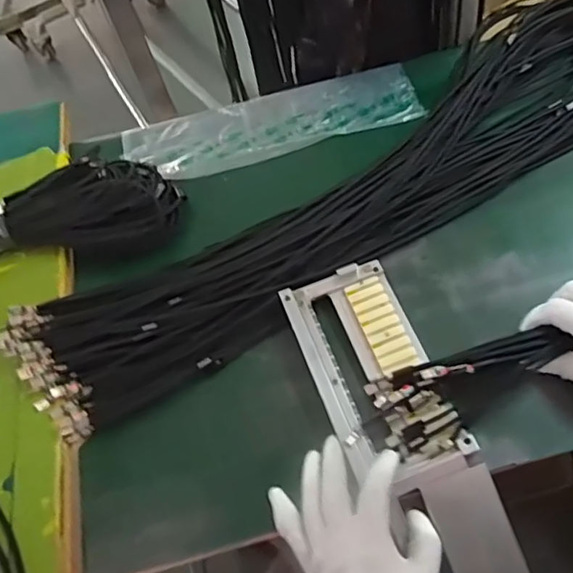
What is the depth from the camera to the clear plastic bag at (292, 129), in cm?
66.8
